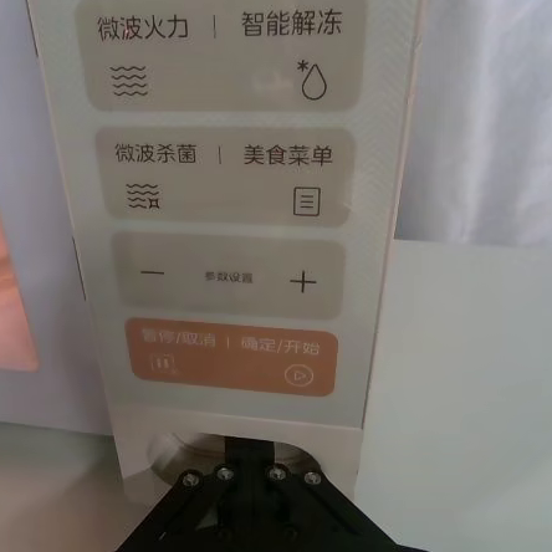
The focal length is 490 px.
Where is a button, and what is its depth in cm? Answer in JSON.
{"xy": [185, 451], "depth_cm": 16.3}
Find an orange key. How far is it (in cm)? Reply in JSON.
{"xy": [230, 362], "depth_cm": 13.8}
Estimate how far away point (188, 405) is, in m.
0.15
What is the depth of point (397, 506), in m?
0.19
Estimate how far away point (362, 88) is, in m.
0.10
